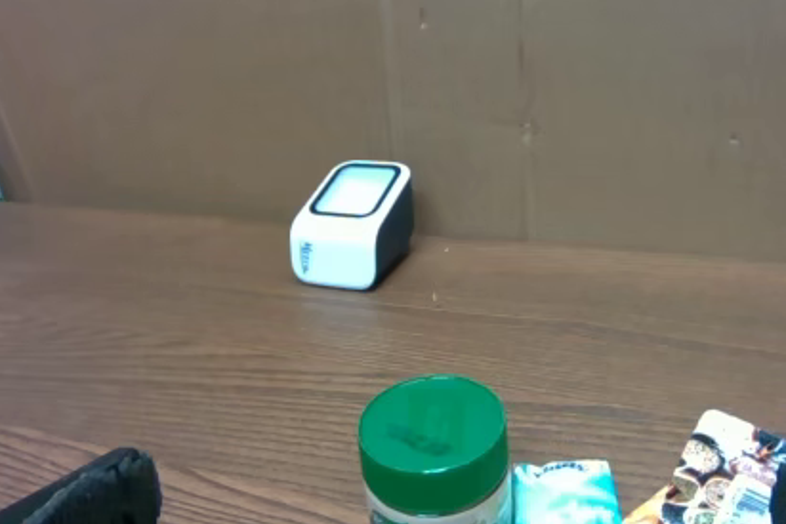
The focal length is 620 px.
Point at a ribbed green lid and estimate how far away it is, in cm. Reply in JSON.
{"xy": [432, 431], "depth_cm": 26.3}
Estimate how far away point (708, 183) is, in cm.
58.7
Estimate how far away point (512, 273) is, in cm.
59.4
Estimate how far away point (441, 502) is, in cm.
25.0
